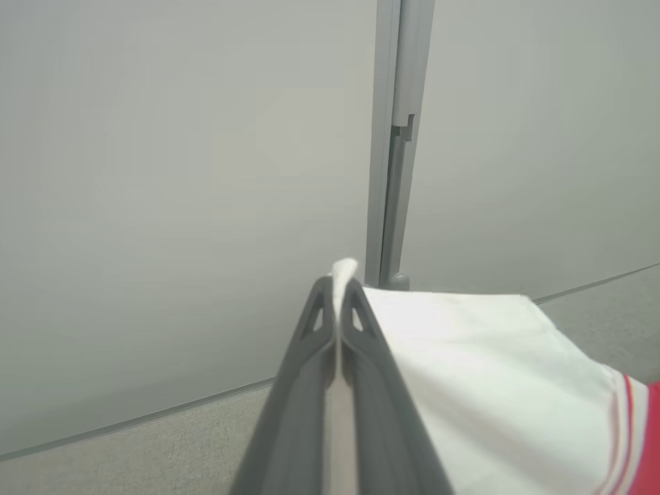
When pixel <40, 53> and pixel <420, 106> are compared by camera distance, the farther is pixel <420, 106>.
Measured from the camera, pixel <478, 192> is 55 cm away.
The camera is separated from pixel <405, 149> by 47 cm.
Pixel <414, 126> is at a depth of 45 cm.
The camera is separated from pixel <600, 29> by 46 cm.
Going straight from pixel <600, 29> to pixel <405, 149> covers 33 cm.
